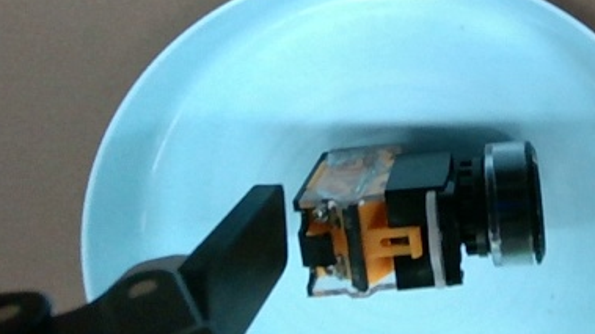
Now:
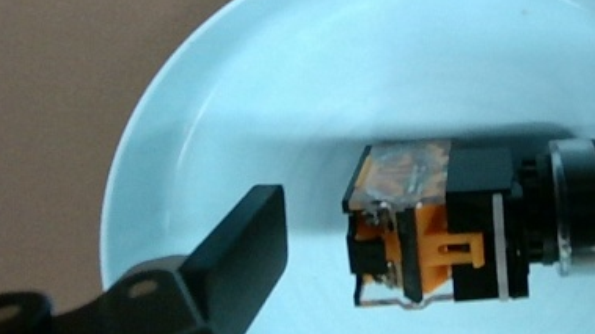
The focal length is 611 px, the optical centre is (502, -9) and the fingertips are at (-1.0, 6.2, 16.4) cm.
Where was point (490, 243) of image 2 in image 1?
[425, 236]
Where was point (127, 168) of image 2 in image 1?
[105, 175]
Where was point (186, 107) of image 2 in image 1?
[157, 119]
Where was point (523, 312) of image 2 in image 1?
[470, 303]
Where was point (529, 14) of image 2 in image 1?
[467, 29]
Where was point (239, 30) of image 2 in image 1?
[203, 50]
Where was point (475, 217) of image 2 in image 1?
[412, 212]
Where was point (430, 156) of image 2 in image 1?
[380, 159]
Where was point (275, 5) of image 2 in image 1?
[235, 27]
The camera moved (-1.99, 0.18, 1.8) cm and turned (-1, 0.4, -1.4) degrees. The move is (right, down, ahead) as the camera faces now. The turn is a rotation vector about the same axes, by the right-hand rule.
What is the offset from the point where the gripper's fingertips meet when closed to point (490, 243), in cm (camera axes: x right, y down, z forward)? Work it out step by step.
Same point in image 1: (425, 236)
Lens distortion: small
With the camera's turn undone = (425, 236) rotated by (1, -0.4, 1.4) degrees = (415, 222)
Shift in x = 415 - 490 = -75 px
Pixels from centre = 415 - 502 = -87 px
Depth = (focal length * move right - pixels from centre * move ahead) / shift = (611 * (-1.99) - (-87) * 1.8) / (-75) = (-1215.89 - (-156.6)) / (-75) = -1059.29 / (-75) = 14.1 cm
Right of the camera = (x - centre x) * depth / focal length = (490 - 502) * 14.1 / 611 = -0.3 cm
Down from the camera = (y - centre y) * depth / focal length = (243 - (-9)) * 14.1 / 611 = 5.8 cm
Offset = (right, down, depth) - fingertips = (-0.3, 5.8, 14.1) - (-1.0, 6.2, 16.4) = (0.7, -0.4, -2.3) cm
If I closed now, would that point be between the fingertips? yes
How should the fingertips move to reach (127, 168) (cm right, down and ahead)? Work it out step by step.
Same point in image 1: (105, 175)
Lens distortion: small
With the camera's turn undone = (105, 175) rotated by (1, -0.4, 1.4) degrees = (97, 154)
Shift in x = 97 - 127 = -30 px
Pixels from centre = 97 - 502 = -405 px
Depth = (focal length * move right - pixels from centre * move ahead) / shift = (611 * (-1.99) - (-405) * 1.8) / (-30) = (-1215.89 - (-729)) / (-30) = -486.89 / (-30) = 16.2 cm
Right of the camera = (x - centre x) * depth / focal length = (127 - 502) * 16.2 / 611 = -9.9 cm
Down from the camera = (y - centre y) * depth / focal length = (168 - (-9)) * 16.2 / 611 = 4.7 cm
Offset = (right, down, depth) - fingertips = (-9.9, 4.7, 16.2) - (-1.0, 6.2, 16.4) = (-8.9, -1.5, -0.2) cm
If I closed now, would that point be between the fingertips? no
